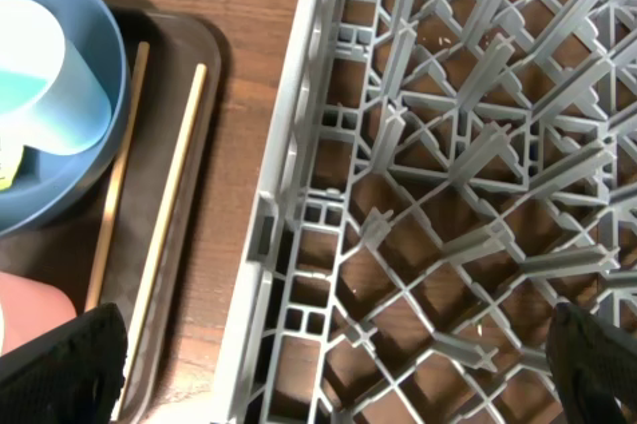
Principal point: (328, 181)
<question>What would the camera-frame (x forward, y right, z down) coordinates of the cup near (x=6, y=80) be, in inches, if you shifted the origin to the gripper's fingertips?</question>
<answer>(6.6, -7.8, -3.8)</answer>
